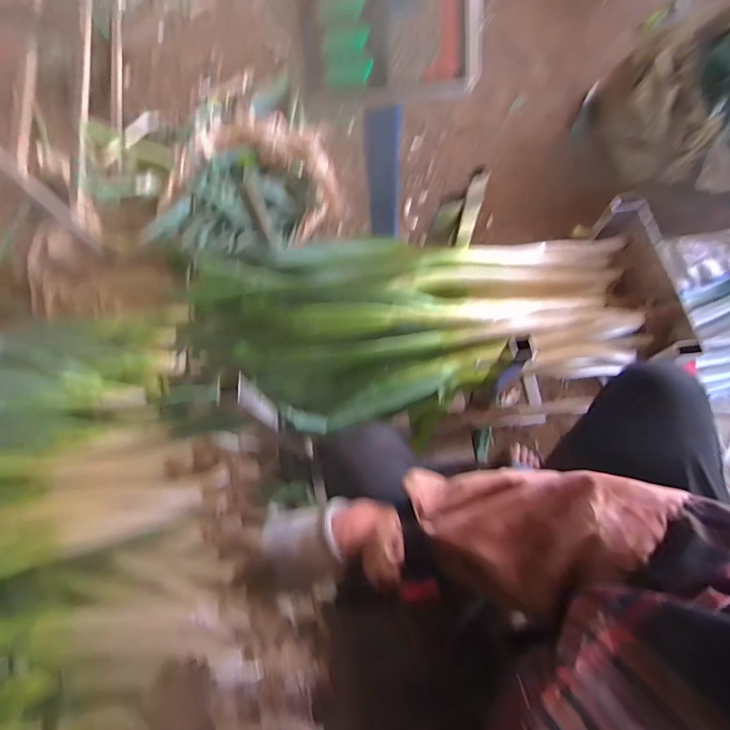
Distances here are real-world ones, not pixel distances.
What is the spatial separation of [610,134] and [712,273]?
1.655 ft

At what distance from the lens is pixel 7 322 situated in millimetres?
1132

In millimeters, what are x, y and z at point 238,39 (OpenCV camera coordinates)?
(-470, -1207, 1485)

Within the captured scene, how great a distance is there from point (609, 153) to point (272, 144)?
1.026 meters

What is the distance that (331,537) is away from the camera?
15.41 inches

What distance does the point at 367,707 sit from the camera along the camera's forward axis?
439 mm

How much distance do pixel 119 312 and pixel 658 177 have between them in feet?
5.096

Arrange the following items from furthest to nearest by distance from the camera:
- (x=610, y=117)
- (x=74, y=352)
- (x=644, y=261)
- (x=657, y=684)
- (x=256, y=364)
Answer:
1. (x=610, y=117)
2. (x=74, y=352)
3. (x=644, y=261)
4. (x=256, y=364)
5. (x=657, y=684)

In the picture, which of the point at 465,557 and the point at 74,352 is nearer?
the point at 465,557

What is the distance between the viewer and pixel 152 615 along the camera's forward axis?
68.7cm

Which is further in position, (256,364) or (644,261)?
(644,261)

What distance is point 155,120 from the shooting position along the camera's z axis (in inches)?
54.58

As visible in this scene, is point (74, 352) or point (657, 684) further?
point (74, 352)

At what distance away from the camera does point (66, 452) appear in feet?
2.781

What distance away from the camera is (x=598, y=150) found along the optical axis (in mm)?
1268

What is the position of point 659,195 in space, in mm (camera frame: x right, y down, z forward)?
(841, -484, 1143)

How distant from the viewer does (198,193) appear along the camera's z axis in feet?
3.517

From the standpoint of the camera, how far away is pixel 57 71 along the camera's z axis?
4.518ft

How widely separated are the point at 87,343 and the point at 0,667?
2.288 feet

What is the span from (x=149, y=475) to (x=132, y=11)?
1.852 meters

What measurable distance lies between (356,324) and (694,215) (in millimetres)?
1081

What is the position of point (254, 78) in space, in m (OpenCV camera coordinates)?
(-0.388, -1.006, 1.404)

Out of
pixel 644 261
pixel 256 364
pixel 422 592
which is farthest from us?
pixel 644 261
